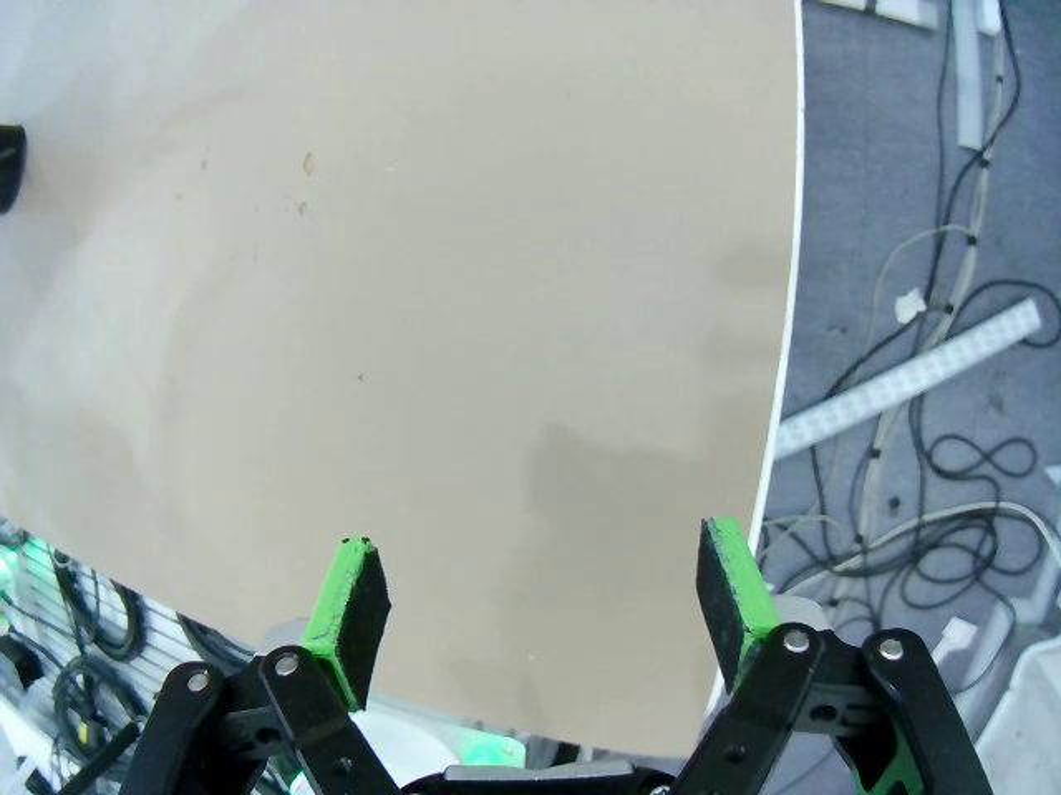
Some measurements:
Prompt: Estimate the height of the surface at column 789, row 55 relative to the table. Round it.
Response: approximately 0cm

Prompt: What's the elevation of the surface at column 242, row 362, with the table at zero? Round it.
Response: approximately 0cm

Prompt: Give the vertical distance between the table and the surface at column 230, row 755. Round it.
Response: approximately 19cm

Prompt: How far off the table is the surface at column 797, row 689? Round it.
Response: approximately 17cm

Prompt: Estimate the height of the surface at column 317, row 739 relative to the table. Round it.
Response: approximately 19cm

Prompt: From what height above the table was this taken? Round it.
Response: approximately 25cm

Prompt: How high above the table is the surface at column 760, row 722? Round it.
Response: approximately 17cm

